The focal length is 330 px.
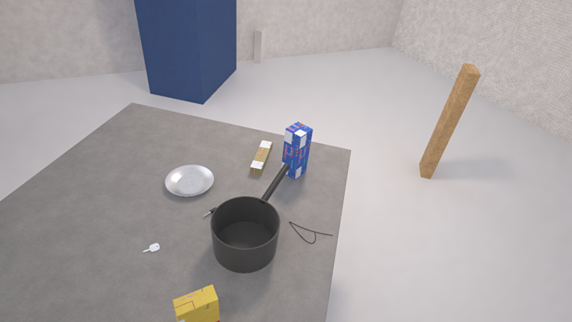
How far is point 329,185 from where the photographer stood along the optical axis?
4.191ft

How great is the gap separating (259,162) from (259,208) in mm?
281

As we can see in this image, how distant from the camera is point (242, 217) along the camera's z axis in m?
1.08

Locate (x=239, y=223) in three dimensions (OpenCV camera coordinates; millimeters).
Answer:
(-154, 204, 1085)

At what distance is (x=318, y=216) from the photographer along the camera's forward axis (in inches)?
45.07

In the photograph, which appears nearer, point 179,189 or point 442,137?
point 179,189

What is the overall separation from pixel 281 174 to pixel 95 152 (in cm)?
76.7

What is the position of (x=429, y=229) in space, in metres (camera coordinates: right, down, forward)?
(0.885, 0.418, 2.034)

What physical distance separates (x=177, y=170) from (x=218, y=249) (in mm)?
440

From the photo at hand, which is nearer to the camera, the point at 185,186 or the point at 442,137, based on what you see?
the point at 185,186

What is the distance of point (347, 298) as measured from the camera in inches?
64.00

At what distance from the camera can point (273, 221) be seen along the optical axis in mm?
1027

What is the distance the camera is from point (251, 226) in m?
1.08

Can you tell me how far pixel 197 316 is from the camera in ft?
2.31

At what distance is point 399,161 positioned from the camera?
8.367 feet

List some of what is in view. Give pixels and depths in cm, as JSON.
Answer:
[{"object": "plate", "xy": [189, 180], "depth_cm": 122.1}, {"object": "box", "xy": [297, 149], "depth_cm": 119.6}, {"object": "pot", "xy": [246, 230], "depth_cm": 106.3}]

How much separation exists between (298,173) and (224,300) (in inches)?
21.86

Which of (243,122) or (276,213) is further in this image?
(243,122)
